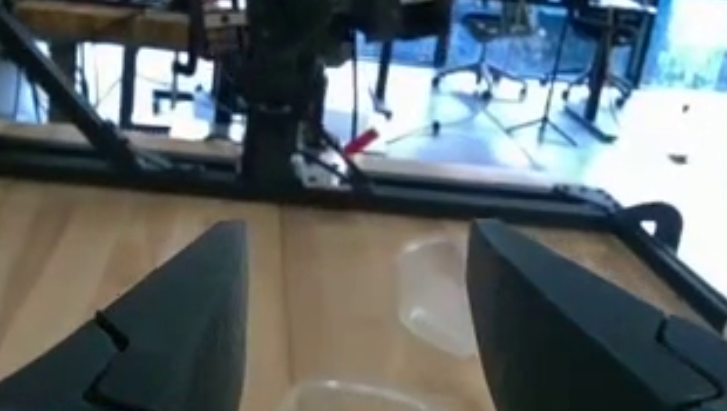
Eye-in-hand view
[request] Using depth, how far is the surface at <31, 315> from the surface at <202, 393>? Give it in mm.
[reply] 483 millimeters.
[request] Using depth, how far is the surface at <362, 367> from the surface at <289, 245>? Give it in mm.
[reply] 186 millimeters.
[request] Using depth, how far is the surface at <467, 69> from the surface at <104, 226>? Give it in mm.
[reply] 4165 millimeters.
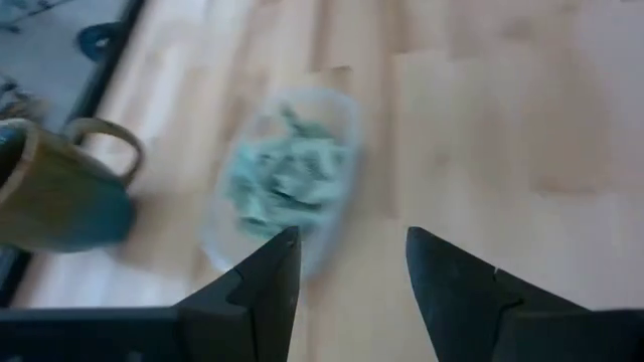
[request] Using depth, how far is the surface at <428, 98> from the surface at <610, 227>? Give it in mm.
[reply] 147 millimeters.
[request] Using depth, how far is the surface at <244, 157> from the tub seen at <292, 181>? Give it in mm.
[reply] 45 millimeters.
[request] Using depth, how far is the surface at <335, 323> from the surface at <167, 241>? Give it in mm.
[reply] 181 millimeters.
